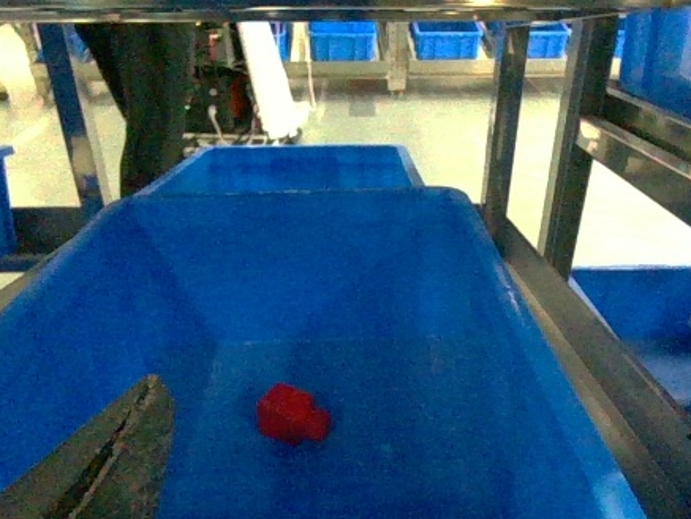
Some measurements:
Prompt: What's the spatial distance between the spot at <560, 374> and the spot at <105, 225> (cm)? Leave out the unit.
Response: 40.7

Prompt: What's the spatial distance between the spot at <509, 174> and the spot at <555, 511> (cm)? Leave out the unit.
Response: 78.2

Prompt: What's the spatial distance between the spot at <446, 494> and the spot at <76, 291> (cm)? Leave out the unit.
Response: 31.8

